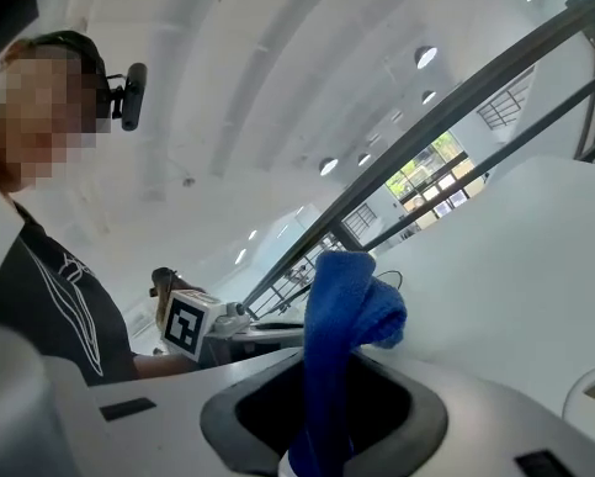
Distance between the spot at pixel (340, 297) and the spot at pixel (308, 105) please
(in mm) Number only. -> 5318
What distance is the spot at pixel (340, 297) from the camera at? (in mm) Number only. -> 93
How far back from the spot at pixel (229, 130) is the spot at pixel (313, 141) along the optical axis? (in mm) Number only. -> 1818
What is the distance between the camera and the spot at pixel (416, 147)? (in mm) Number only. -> 522
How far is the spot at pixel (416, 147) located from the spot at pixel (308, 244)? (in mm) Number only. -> 663
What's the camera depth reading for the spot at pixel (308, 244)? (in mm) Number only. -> 976
